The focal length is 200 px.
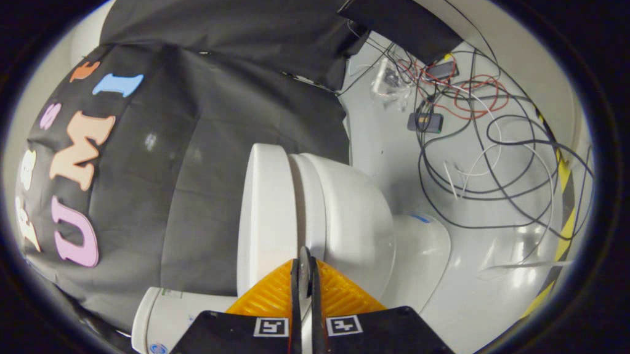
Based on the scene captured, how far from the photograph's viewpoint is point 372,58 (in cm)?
78.7

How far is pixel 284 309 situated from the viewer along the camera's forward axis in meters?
0.075

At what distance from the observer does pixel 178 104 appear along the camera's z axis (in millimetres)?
683

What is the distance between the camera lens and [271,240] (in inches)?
5.16

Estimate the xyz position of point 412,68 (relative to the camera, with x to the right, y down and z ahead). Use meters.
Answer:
(0.343, -0.431, 0.541)

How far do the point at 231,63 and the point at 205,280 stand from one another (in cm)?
112.4

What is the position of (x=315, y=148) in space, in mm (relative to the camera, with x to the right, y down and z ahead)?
(4, -147, 902)

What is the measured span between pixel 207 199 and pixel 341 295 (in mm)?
714

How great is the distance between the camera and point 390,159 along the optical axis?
620mm

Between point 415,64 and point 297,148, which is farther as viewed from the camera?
point 297,148

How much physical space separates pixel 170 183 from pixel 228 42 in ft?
2.654

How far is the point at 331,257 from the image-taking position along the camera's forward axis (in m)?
0.140

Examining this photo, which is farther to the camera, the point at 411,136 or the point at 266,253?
the point at 411,136

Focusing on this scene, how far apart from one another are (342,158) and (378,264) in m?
0.812

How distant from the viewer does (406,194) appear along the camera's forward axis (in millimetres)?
526

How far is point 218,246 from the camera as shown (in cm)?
64.3

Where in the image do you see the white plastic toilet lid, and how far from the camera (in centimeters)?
[266, 213], 14.0 centimeters

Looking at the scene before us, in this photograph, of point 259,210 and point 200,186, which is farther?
point 200,186
